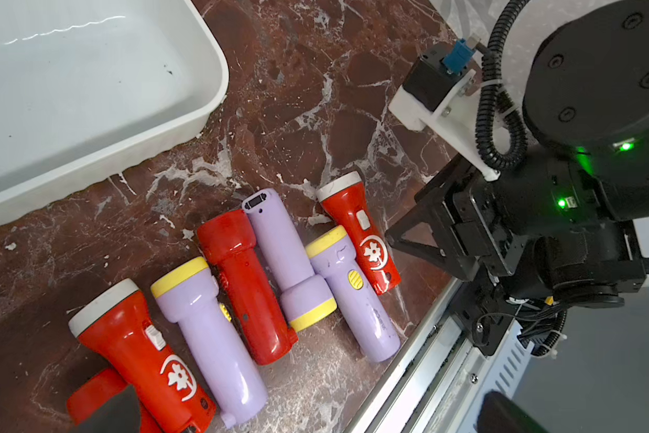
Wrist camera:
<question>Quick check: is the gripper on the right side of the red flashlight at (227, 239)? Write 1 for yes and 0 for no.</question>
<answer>1</answer>
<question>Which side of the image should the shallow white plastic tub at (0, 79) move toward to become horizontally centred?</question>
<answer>right</answer>
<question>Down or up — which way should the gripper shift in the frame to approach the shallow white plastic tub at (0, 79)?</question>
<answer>up</answer>
